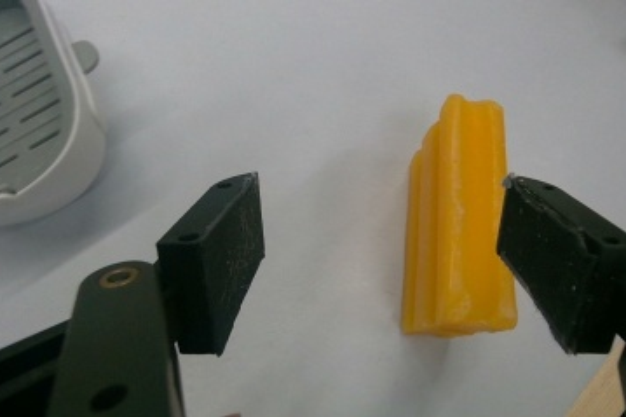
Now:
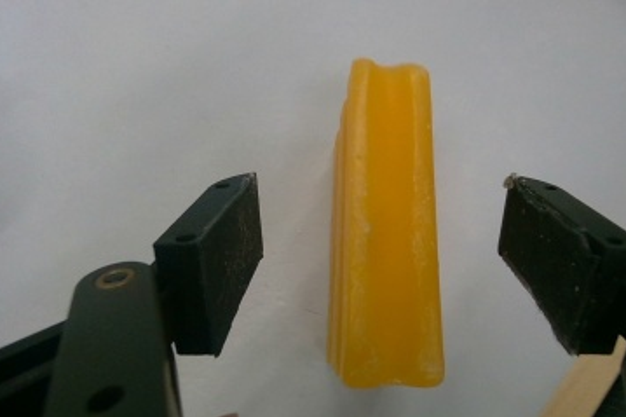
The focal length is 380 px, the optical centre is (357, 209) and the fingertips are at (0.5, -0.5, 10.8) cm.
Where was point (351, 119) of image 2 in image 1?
[446, 135]
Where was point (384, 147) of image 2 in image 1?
[472, 156]
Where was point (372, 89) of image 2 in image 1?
[462, 116]
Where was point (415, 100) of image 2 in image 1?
[493, 125]
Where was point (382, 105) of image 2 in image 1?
[470, 127]
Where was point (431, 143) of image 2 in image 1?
[505, 157]
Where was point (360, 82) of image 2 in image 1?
[453, 110]
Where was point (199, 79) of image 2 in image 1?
[305, 104]
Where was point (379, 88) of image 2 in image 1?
[467, 115]
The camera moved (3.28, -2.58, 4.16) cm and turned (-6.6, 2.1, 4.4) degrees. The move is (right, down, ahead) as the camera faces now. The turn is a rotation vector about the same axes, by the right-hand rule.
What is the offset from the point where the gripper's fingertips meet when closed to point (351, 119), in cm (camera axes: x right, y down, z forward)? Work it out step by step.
Match in image 1: (446, 135)
Lens distortion: small
Corrected for the turn = (446, 135) rotated by (6.6, -2.1, -4.4) degrees = (426, 83)
Disparity in x = 426 − 351 = 75 px
Pixels from centre = 426 − 357 = 69 px
Depth = (focal length × move right − pixels from centre × move ahead) ÷ disparity = (380 × 3.28 − 69 × 4.16) ÷ 75 = (1246.4 − 287.04) ÷ 75 = 959.36 ÷ 75 = 12.8 cm
Right of the camera = (x − centre x) × depth ÷ focal length = (351 − 357) × 12.8 ÷ 380 = -0.2 cm
Down from the camera = (y − centre y) × depth ÷ focal length = (119 − 209) × 12.8 ÷ 380 = -3.0 cm
From the fingertips = (right, down, depth) − fingertips = (-0.2, -3.0, 12.8) − (0.5, -0.5, 10.8) = (-0.7, -2.5, 2.0) cm
Between the fingers? no
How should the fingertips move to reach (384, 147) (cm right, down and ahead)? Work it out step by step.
Match in image 1: (472, 156)
Lens distortion: small
Corrected for the turn = (472, 156) rotated by (6.6, -2.1, -4.4) degrees = (453, 103)
Disparity in x = 453 − 384 = 69 px
Pixels from centre = 453 − 357 = 96 px
Depth = (focal length × move right − pixels from centre × move ahead) ÷ disparity = (380 × 3.28 − 96 × 4.16) ÷ 69 = (1246.4 − 399.36) ÷ 69 = 847.04 ÷ 69 = 12.3 cm
Right of the camera = (x − centre x) × depth ÷ focal length = (384 − 357) × 12.3 ÷ 380 = 0.9 cm
Down from the camera = (y − centre y) × depth ÷ focal length = (147 − 209) × 12.3 ÷ 380 = -2.0 cm
From the fingertips = (right, down, depth) − fingertips = (0.9, -2.0, 12.3) − (0.5, -0.5, 10.8) = (0.4, -1.5, 1.5) cm
Between the fingers? no
